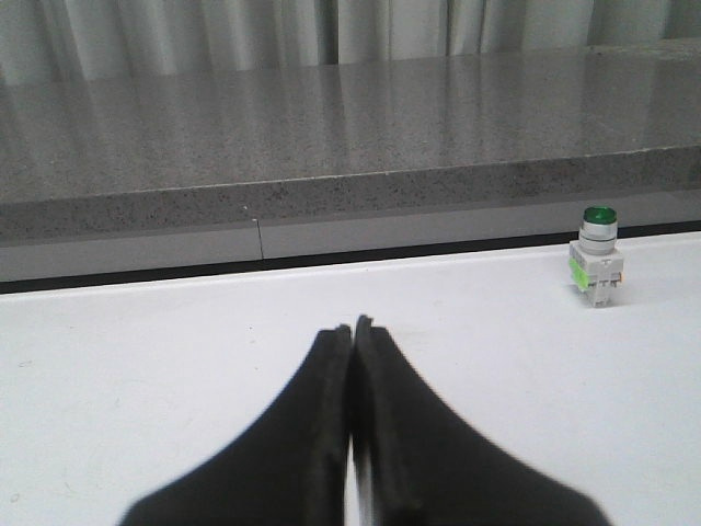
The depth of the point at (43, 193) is 50 cm.
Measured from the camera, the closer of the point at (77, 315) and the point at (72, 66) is the point at (77, 315).
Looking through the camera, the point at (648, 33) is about 114 cm away.
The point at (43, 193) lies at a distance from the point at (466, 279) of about 40 cm.
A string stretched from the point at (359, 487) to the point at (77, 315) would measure 46 cm.
